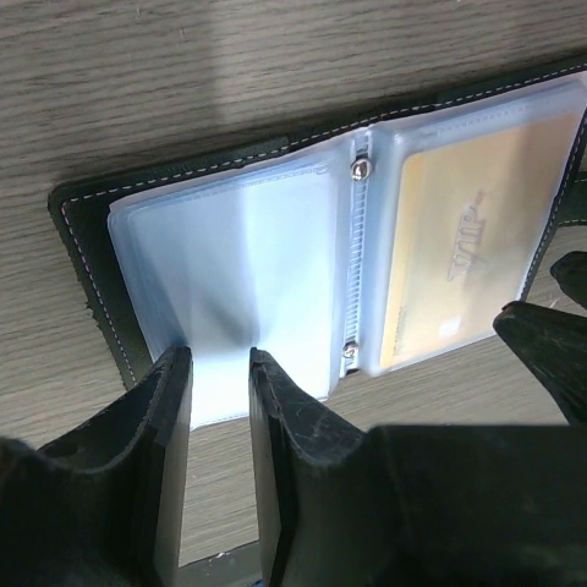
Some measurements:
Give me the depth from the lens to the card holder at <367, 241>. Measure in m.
0.144 m.
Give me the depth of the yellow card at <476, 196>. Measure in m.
0.140 m.
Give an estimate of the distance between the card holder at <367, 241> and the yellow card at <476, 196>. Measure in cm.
3.4 cm.
